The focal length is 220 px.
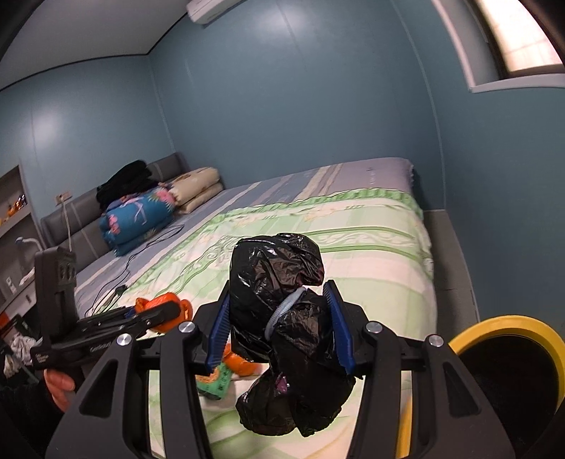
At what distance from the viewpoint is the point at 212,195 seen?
82.19 inches

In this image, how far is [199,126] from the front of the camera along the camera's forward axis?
2.061 metres

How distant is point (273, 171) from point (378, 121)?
40.53 inches

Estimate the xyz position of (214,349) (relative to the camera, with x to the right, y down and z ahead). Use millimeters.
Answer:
(-24, 43, 68)

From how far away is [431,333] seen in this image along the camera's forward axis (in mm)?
290

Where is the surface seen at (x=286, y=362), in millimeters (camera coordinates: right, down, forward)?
(2, 60, 85)

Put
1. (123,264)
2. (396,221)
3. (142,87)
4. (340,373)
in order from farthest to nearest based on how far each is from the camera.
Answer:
(142,87) → (123,264) → (396,221) → (340,373)

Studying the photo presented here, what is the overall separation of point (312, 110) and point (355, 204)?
1.183 meters

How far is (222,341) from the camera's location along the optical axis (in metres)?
0.081

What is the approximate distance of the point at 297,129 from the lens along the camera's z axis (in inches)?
65.62

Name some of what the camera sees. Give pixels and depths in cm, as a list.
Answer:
- knotted black plastic bag [281,318]: 9.3 cm

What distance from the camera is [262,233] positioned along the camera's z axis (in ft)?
2.597

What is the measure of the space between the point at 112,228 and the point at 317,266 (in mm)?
1633

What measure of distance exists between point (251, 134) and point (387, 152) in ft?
3.906

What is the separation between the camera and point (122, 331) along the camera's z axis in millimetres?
130

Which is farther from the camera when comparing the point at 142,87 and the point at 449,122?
the point at 142,87

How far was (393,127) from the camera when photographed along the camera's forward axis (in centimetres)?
131.4

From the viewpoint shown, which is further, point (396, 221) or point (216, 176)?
point (216, 176)
